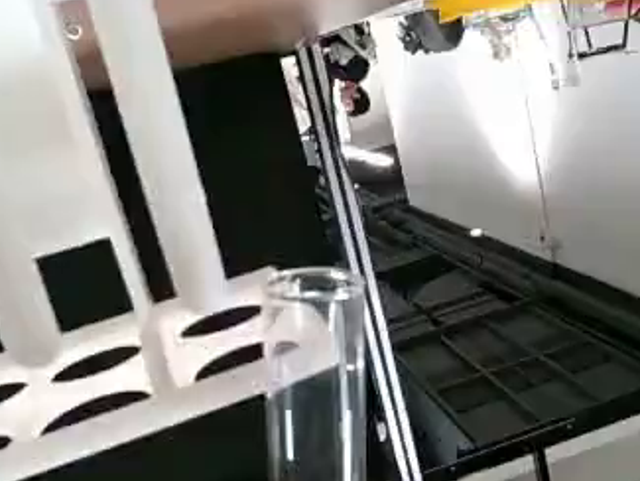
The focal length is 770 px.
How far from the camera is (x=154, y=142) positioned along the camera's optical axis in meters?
0.13

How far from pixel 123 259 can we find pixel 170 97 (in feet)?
0.15

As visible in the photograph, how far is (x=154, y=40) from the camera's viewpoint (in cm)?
12.5

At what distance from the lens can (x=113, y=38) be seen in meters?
0.12

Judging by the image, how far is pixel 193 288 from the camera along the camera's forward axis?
0.13m

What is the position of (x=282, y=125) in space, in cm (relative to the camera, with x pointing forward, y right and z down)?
(132.9, -6.2, -19.4)

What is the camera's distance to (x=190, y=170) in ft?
0.42

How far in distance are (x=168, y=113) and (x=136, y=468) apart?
4.476 feet

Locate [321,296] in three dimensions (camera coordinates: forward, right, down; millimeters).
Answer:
(128, 0, 10)

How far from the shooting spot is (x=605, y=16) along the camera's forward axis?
37.49 inches

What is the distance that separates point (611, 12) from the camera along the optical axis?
94.0 cm

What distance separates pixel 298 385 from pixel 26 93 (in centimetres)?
8.0

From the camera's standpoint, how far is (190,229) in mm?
129

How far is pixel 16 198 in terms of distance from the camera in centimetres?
16.0

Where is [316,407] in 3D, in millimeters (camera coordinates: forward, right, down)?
(130, -1, 29)
